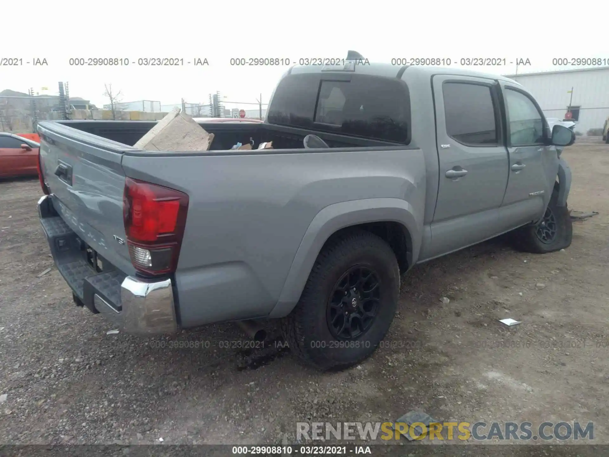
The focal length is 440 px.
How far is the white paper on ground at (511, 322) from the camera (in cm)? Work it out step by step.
Endpoints: (499, 321), (520, 322)
Actual size ≈ 16.8 cm
Size in the image = √((520 − 499)² + (322 − 321)²) = 21 px
Distance from the camera = focal length × actual size ÷ size in the image = 440 × 16.8 ÷ 21 = 352.0 cm
